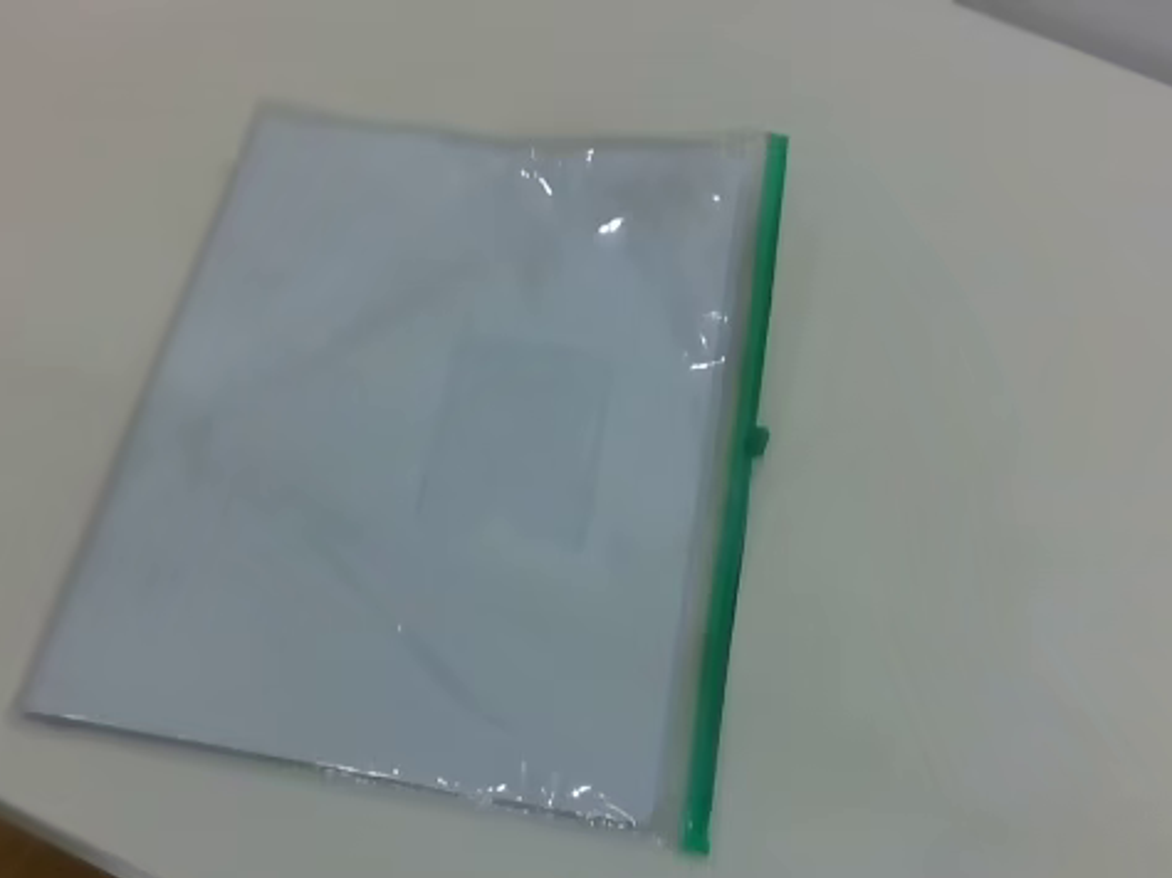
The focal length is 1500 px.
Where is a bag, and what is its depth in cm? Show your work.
Pixel: (433, 473)
Endpoints: (125, 434), (728, 492)
Apparent span = √((728 − 125)² + (492 − 434)²) = 606 px
True span ≈ 23.2 cm
Distance from the camera = focal length × true span / apparent span = 1500 × 23.2 / 606 = 57.4 cm
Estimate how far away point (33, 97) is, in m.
0.668
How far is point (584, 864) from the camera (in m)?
0.497
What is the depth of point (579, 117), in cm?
67.8
